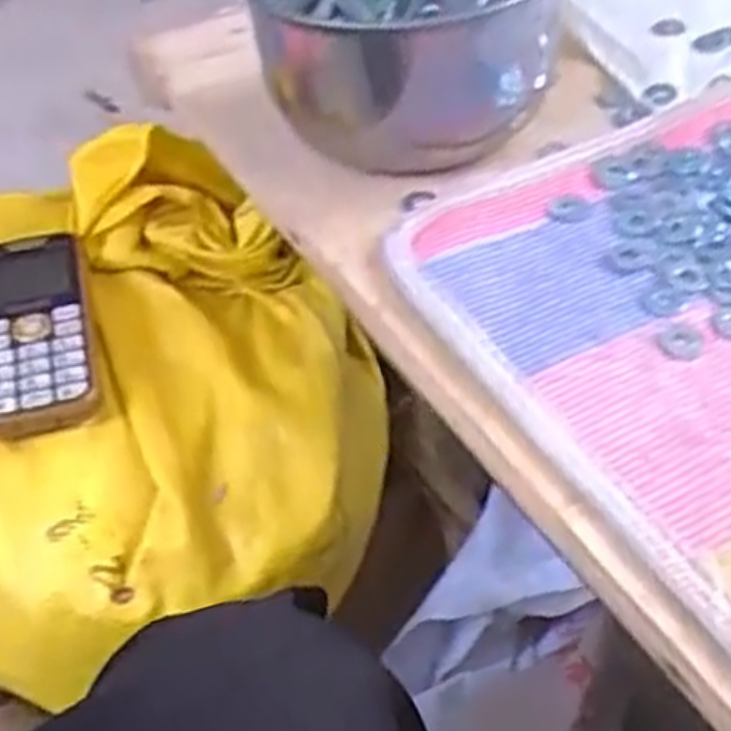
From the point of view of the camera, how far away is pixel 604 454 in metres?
0.385

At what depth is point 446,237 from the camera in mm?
488

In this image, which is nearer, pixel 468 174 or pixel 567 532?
pixel 567 532

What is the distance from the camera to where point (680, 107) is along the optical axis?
1.850ft

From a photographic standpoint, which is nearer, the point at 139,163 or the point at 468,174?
the point at 468,174

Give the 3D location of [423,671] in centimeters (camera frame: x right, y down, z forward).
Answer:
(3.3, 17.5, 59.1)

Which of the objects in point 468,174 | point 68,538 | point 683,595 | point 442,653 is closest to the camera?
point 683,595

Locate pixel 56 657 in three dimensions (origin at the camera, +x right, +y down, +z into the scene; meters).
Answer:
(-0.144, 0.137, 0.491)

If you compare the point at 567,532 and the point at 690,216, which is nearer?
the point at 567,532

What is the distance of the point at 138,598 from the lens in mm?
481

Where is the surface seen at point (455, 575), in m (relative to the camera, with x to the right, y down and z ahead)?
(0.050, 0.117, 0.575)

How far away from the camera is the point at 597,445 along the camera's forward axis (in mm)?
387

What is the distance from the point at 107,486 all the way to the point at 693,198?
311 millimetres

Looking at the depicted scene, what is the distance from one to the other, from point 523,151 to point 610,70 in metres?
0.111

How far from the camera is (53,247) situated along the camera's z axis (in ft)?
1.869

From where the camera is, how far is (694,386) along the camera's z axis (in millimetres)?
409

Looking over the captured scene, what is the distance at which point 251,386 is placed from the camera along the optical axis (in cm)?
53.0

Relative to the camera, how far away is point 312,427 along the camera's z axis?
528 mm

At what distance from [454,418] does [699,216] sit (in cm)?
16.6

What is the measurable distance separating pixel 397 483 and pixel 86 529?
0.656ft

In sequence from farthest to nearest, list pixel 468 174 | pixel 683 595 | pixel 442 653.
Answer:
pixel 442 653 > pixel 468 174 > pixel 683 595

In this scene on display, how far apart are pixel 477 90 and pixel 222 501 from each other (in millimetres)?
246

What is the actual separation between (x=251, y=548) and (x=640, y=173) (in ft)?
0.879
